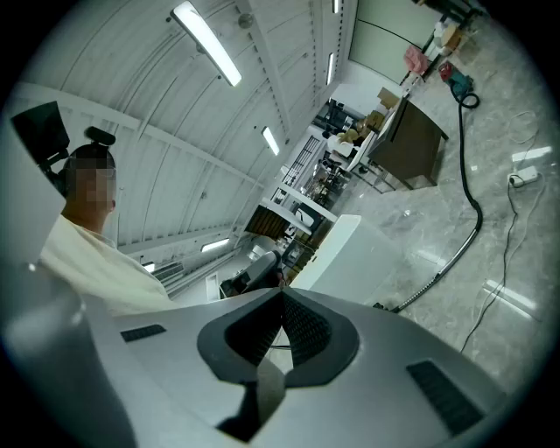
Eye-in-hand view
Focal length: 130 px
1. Give me the depth of pixel x=316, y=219. Answer in feet. Round it. Leave out the unit.
16
2. Judging from the image, how far is pixel x=356, y=272 from pixel x=265, y=157? Answer in feet. Round it. Leave out the unit.
12
3. Estimate the camera's range to pixel x=172, y=162. Answer in feet. Round it. Leave out the unit.
5
4. Pixel x=184, y=293 closer than pixel x=228, y=107? True or false?
false
5. Depth reading at pixel x=265, y=157? Answer in feet. Round it. Leave out the unit.
12
6. At what distance from the camera does pixel x=325, y=217 appear? Answer in feet. Round it. Leave out the unit.
15
